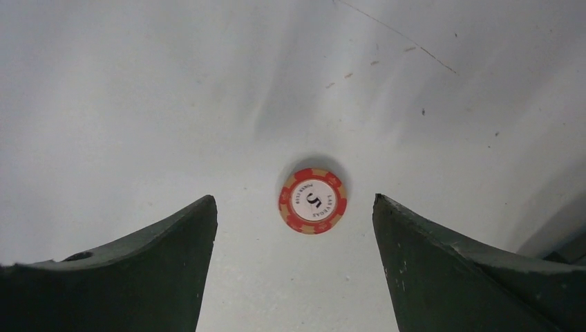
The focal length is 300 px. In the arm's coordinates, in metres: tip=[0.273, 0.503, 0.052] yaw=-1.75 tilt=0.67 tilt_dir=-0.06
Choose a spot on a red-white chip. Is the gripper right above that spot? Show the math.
Red-white chip: at (313, 200)
Spot straight below the gripper: (299, 185)
Error right in the picture ~ 0.009 m
Error up in the picture ~ -0.010 m
Picture right, in the arm's axes = (cos(yaw), sin(yaw)) = (cos(-1.75), sin(-1.75)) = (-0.178, -0.984)
Picture up, in the arm's axes = (-sin(yaw), cos(yaw)) = (0.984, -0.178)
Move = error right * picture right + error up * picture up = 0.009 * (-0.178, -0.984) + (-0.010) * (0.984, -0.178) = (-0.011, -0.007) m
Target = tip + move = (0.273, 0.503) + (-0.011, -0.007) = (0.262, 0.496) m
Length of the move = sqrt((-0.011)**2 + (-0.007)**2) = 0.013 m
Lined up (within 0.02 m)? 0.013 < 0.02, so yes
